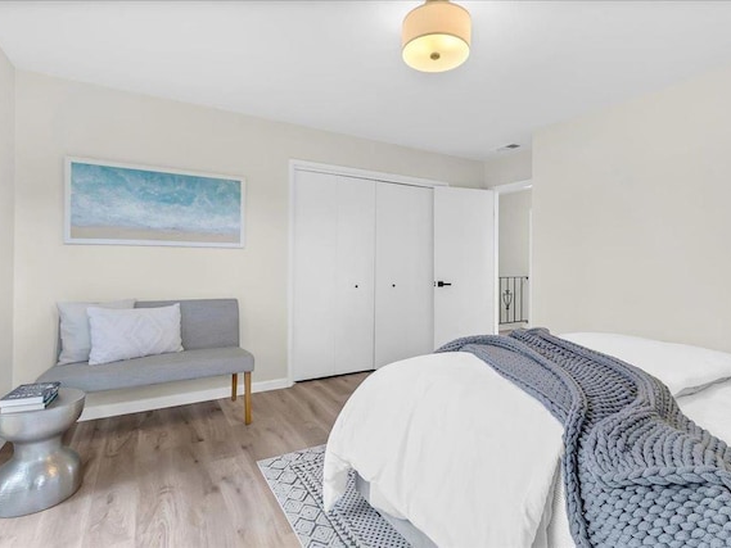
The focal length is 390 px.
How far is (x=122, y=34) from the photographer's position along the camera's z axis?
7.09 feet

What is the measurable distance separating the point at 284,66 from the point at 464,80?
1176 millimetres

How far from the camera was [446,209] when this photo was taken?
426 cm

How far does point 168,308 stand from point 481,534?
2480mm

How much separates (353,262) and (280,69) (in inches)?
73.5

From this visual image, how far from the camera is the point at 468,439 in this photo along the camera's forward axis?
1144 millimetres

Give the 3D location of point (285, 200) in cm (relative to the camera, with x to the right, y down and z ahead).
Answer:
(-70, -65, 347)

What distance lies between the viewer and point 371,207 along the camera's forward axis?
155 inches

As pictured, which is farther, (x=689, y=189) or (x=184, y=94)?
(x=184, y=94)

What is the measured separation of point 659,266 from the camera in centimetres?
256

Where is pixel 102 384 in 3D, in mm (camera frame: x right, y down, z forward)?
(-1512, 636, 2272)

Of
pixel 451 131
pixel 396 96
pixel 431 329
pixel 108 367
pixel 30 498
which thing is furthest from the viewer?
pixel 431 329

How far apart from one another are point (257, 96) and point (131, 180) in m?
1.10

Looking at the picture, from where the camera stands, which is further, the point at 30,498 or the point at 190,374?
the point at 190,374

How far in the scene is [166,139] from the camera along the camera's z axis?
3.00 m

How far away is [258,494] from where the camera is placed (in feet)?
6.17

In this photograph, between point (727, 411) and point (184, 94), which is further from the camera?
point (184, 94)

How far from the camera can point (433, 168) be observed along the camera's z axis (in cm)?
428

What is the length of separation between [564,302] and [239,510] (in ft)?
9.21

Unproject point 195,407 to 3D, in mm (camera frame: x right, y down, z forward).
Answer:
(-1299, 1026, 3012)

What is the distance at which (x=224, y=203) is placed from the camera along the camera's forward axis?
10.4 feet

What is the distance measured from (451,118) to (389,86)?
2.62 ft

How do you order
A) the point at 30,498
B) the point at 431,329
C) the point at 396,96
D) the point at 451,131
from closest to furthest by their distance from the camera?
the point at 30,498 < the point at 396,96 < the point at 451,131 < the point at 431,329
